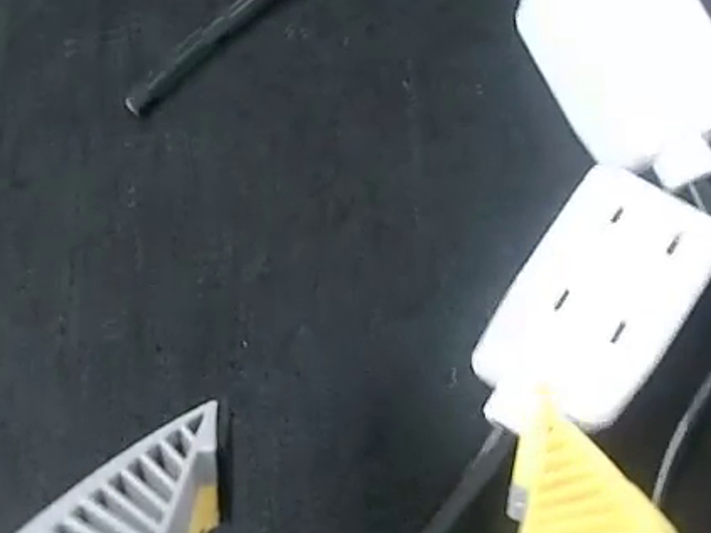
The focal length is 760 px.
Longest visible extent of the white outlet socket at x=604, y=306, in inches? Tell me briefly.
Measured along its longest side, the white outlet socket at x=604, y=306 is about 2.3 inches.
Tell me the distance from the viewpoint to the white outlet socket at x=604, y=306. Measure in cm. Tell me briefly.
From the viewpoint of this photo, the white outlet socket at x=604, y=306 is 15.1 centimeters away.
